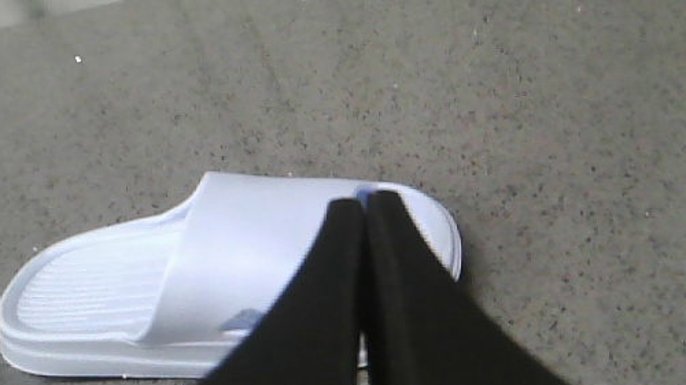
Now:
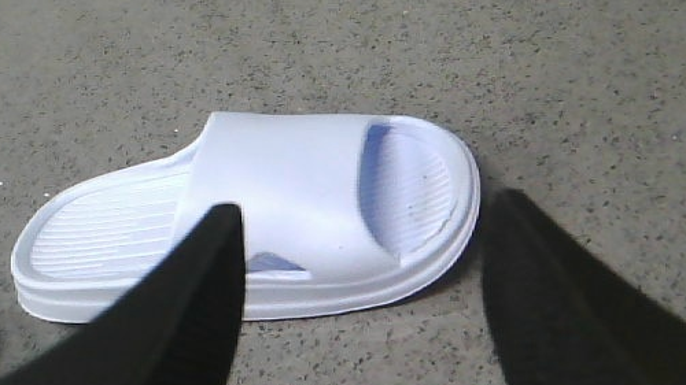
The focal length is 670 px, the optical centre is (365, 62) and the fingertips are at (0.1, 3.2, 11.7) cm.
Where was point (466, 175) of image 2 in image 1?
[448, 241]
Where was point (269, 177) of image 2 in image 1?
[258, 236]
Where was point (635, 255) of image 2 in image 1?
[607, 324]
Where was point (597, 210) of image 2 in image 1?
[572, 280]
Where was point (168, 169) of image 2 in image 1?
[159, 226]
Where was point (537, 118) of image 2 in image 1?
[517, 190]
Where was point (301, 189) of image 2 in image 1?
[288, 248]
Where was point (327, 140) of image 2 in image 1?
[315, 202]
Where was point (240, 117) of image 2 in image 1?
[233, 178]
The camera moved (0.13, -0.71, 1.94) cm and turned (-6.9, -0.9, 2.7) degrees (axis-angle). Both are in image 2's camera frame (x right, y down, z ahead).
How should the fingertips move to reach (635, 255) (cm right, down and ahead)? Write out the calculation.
Match in image 1: (607, 324)
Lens distortion: small
With the camera's turn undone = (607, 324) rotated by (6.9, 0.9, -2.7) degrees = (620, 225)
Parallax in y = 225 − 255 = -30 px
Pixels from centre = 225 − 62 = 163 px
Depth = (focal length × move down − pixels from centre × move ahead) ÷ parallax = (670 × (-0.71) − 163 × 1.94) ÷ (-30) = (-475.7 − 316.22) ÷ (-30) = -791.92 ÷ (-30) = 26.4 cm
Right of the camera ≈ 10.5 cm
Down from the camera ≈ 7.5 cm
From the fingertips = (right, down, depth) − fingertips = (10.5, 7.5, 26.4) − (0.1, 3.2, 11.7) = (10.4, 4.3, 14.7) cm
If I closed now, would that point be between the fingertips? no
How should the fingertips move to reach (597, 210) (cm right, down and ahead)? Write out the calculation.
Match in image 1: (572, 280)
Lens distortion: small
With the camera's turn undone = (572, 280) rotated by (6.9, 0.9, -2.7) degrees = (585, 185)
Parallax in y = 185 − 210 = -25 px
Pixels from centre = 185 − 62 = 123 px
Depth = (focal length × move down − pixels from centre × move ahead) ÷ parallax = (670 × (-0.71) − 123 × 1.94) ÷ (-25) = (-475.7 − 238.62) ÷ (-25) = -714.32 ÷ (-25) = 28.6 cm
Right of the camera = (x − centre x) × depth ÷ focal length = (597 − 365) × 28.6 ÷ 670 = 9.9 cm
Down from the camera = (y − centre y) × depth ÷ focal length = (210 − 62) × 28.6 ÷ 670 = 6.3 cm
From the fingertips = (right, down, depth) − fingertips = (9.9, 6.3, 28.6) − (0.1, 3.2, 11.7) = (9.8, 3.1, 16.9) cm
If I closed now, would that point be between the fingertips? no
